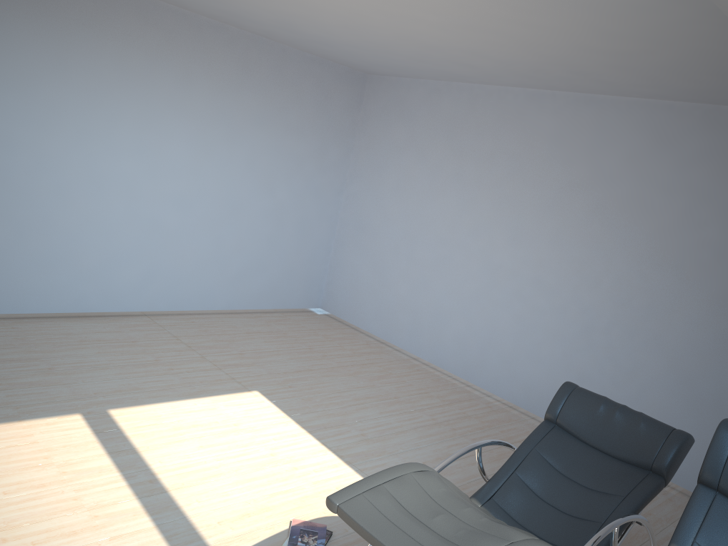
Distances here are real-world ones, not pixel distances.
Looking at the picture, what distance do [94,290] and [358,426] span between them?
2887 mm

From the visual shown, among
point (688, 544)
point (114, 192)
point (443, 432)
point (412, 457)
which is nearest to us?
point (688, 544)

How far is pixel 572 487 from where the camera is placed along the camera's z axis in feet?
10.9

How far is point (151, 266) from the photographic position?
6.26 metres

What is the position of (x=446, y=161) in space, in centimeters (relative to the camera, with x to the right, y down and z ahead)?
(86, -116, 663)

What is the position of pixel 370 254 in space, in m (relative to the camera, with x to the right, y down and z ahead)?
(0.07, -0.22, 7.39)

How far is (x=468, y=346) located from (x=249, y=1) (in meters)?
3.74

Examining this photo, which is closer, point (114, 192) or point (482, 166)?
point (114, 192)

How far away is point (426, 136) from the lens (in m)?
6.83

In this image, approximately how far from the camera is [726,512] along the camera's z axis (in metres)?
2.53

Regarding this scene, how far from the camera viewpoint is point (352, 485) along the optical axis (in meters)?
2.56

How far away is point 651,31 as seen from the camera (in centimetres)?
331

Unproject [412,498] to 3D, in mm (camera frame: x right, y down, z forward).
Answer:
(196, 917, 2577)

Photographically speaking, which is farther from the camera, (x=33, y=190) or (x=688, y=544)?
(x=33, y=190)

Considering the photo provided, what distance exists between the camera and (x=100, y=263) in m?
5.90

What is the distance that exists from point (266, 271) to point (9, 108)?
10.1ft

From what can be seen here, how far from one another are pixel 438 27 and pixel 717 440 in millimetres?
3039

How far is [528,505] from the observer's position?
328 cm

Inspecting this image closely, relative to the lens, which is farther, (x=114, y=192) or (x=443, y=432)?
(x=114, y=192)

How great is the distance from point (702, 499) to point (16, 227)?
526cm

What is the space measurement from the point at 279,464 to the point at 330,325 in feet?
11.5

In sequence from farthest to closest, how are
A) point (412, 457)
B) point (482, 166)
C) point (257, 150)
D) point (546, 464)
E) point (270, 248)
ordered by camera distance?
point (270, 248) → point (257, 150) → point (482, 166) → point (412, 457) → point (546, 464)

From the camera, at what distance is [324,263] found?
782 cm
